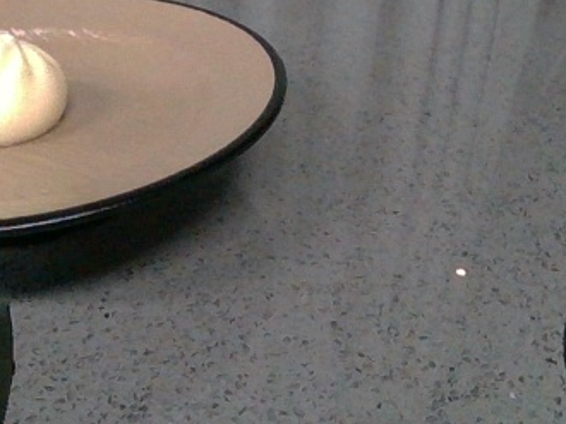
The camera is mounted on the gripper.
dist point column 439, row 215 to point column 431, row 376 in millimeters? 89mm
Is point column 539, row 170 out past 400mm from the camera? no
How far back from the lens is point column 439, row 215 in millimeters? 285mm
